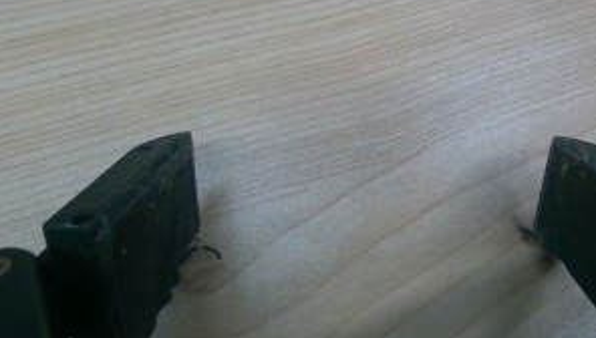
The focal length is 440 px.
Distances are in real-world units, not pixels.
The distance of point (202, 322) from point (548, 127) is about 10.0 cm.
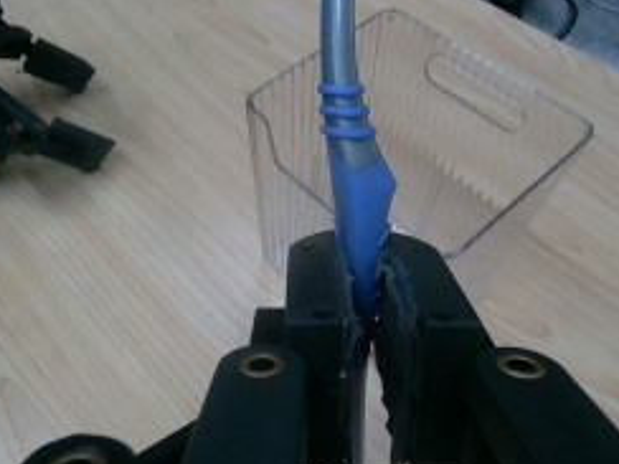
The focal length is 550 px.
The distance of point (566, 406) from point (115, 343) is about 24.5 cm.
